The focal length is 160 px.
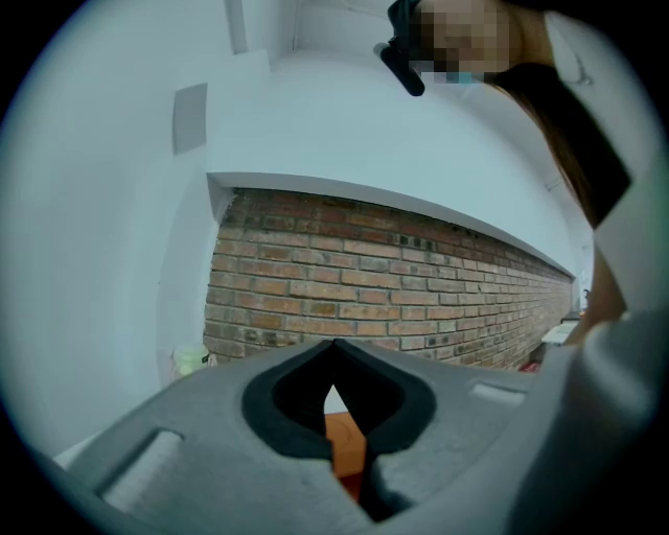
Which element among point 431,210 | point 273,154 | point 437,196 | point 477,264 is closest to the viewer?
point 273,154

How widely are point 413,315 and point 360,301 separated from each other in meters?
0.230

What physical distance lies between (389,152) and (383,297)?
0.561 meters

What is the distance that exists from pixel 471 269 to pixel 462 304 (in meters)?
0.201

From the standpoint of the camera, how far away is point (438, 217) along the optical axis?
59.9 cm

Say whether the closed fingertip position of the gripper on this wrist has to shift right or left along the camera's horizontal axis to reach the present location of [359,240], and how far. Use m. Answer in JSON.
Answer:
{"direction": "right", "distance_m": 0.087}

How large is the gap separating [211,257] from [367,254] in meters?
0.578

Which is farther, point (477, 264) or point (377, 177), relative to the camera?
point (477, 264)

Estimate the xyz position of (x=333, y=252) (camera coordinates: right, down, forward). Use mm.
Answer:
(0, -43, 567)

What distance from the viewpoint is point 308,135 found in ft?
1.555

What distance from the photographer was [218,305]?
1.538 feet

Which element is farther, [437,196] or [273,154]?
[437,196]

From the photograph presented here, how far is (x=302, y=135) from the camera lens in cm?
47.0

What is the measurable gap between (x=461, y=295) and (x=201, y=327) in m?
1.081

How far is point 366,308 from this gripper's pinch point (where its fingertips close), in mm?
459

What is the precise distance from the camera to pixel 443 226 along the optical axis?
0.675 meters

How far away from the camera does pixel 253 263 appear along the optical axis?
0.515m

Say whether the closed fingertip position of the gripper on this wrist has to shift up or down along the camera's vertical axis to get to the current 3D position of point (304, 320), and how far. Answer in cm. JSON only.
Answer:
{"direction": "down", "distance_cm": 13.4}

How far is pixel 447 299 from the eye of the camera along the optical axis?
0.604 meters

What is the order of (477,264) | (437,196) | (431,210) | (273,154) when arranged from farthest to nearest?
(477,264) → (431,210) → (437,196) → (273,154)

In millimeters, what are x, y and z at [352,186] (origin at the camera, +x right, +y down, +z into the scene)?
(62, -256, 485)

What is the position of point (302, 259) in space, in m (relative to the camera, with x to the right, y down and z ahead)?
(-0.109, -0.016, 0.544)

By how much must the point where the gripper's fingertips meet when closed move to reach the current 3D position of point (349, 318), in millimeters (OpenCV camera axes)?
(47, 134, 419)

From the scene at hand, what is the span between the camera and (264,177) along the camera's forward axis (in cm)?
45.0

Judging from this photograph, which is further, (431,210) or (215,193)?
(431,210)

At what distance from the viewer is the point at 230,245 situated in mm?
514

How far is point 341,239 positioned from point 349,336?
350mm
